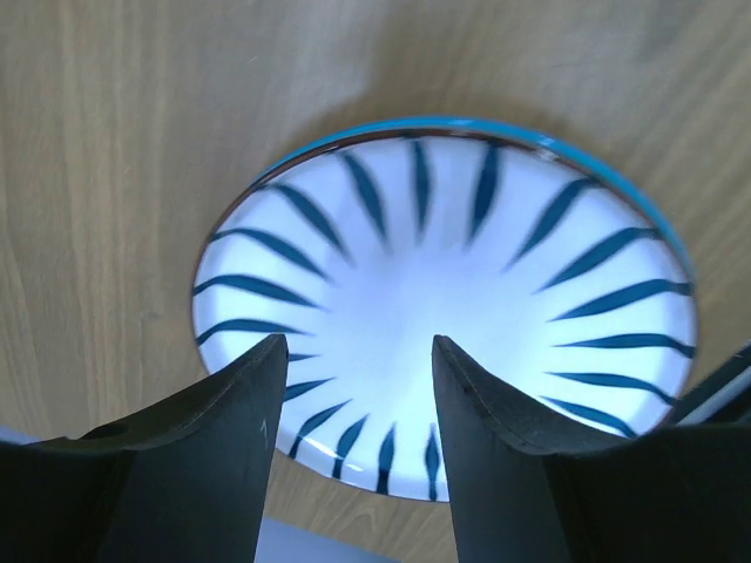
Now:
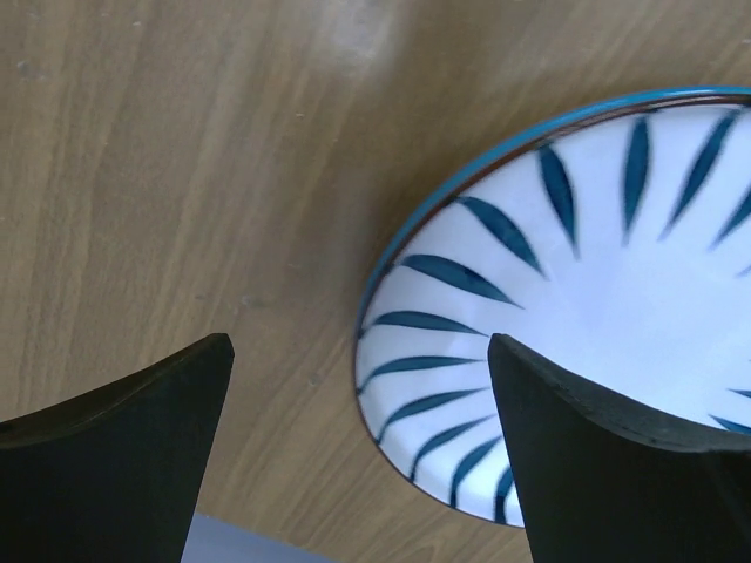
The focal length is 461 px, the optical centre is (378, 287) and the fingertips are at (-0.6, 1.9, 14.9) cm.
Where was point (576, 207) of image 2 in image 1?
[332, 224]
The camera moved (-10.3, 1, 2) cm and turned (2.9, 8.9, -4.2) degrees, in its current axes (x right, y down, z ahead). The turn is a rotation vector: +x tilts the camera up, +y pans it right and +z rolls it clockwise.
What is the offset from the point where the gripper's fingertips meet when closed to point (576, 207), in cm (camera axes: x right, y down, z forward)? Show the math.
Match in image 1: (332, 224)
Lens distortion: small
Corrected for the turn = (332, 224) rotated by (-2.9, -8.9, 4.2) degrees = (263, 240)
Shift in x = 263 − 576 = -313 px
Pixels from centre = 263 − 378 = -115 px
Depth = (focal length × move right − pixels from centre × move ahead) ÷ shift = (461 × (-10.3) − (-115) × 2) ÷ (-313) = (-4748.3 − (-230)) ÷ (-313) = -4518.3 ÷ (-313) = 14.4 cm
Right of the camera = (x − centre x) × depth ÷ focal length = (576 − 378) × 14.4 ÷ 461 = 6.2 cm
Down from the camera = (y − centre y) × depth ÷ focal length = (207 − 287) × 14.4 ÷ 461 = -2.5 cm
Offset = (right, down, depth) − fingertips = (6.2, -2.5, 14.4) − (-0.6, 1.9, 14.9) = (6.8, -4.4, -0.5) cm
Is that point where the fingertips would close? no
